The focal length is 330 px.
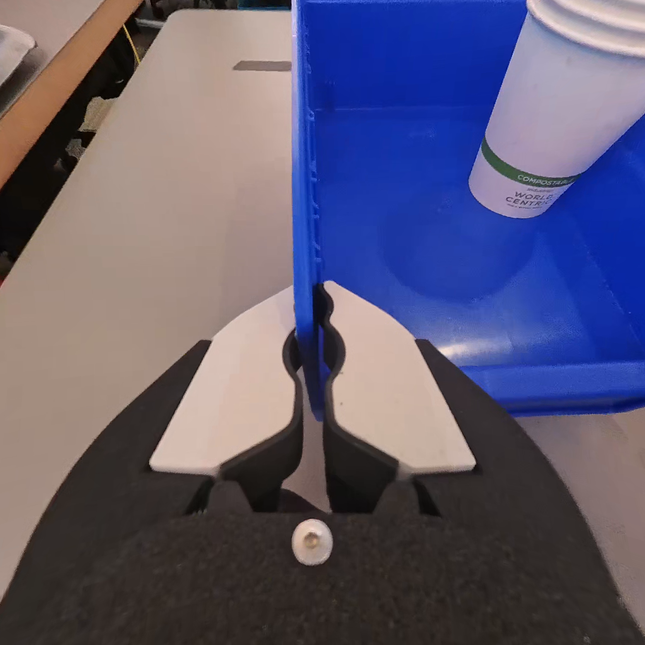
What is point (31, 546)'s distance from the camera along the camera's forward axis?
5.3cm

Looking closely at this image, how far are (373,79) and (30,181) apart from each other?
33.9 centimetres

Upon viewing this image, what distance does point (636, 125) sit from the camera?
197mm

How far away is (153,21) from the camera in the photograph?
198.7 centimetres

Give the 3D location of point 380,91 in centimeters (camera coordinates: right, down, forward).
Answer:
(4.9, -20.2, 28.4)

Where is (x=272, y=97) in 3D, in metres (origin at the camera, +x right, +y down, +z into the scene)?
(-0.059, -0.259, 0.372)

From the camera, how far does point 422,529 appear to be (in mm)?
52

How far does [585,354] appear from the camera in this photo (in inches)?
7.89

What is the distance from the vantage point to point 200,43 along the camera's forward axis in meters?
0.43

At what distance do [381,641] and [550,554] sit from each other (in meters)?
0.03

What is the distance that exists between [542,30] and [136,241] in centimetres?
29.2

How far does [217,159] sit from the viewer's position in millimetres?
319

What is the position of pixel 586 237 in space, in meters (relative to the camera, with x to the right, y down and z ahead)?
(0.182, -0.060, 0.232)

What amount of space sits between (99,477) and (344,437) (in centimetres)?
4.6

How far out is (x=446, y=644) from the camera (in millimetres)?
42

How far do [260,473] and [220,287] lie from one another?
0.652ft

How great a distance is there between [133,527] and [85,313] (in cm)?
23.3

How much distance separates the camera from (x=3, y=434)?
19.7cm
